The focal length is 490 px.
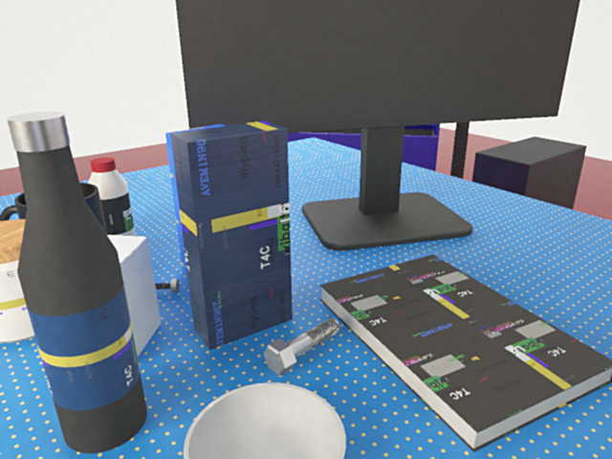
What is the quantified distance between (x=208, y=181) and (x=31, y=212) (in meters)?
0.137

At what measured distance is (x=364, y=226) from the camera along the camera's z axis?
687 mm

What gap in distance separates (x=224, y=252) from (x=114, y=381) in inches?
5.39

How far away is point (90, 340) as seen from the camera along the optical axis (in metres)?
0.311

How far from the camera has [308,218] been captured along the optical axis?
72.0 centimetres

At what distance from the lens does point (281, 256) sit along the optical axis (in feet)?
1.505

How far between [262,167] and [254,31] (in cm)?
25.0

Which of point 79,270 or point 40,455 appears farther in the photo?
point 40,455

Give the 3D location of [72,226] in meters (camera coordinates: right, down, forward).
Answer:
(-0.140, -0.002, 0.292)

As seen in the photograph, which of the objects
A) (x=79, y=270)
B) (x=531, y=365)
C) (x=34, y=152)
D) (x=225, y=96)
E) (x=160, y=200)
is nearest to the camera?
(x=34, y=152)

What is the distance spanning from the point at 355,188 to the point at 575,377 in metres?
0.533

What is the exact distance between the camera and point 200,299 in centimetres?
43.8

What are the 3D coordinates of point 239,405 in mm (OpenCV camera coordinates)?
(-50, 132, 364)

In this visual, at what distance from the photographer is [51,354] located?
12.28 inches

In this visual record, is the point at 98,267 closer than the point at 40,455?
Yes

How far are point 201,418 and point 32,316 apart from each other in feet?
0.428

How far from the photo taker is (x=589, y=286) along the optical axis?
548mm

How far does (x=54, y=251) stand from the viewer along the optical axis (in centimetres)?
28.8

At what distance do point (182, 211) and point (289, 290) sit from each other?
5.12 inches

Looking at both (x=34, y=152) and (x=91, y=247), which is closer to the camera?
(x=34, y=152)

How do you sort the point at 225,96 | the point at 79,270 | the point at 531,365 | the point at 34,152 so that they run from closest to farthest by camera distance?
the point at 34,152 → the point at 79,270 → the point at 531,365 → the point at 225,96

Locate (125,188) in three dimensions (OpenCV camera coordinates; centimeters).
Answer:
(-24.1, -5.4, 65.1)

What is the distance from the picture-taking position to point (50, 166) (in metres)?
0.279
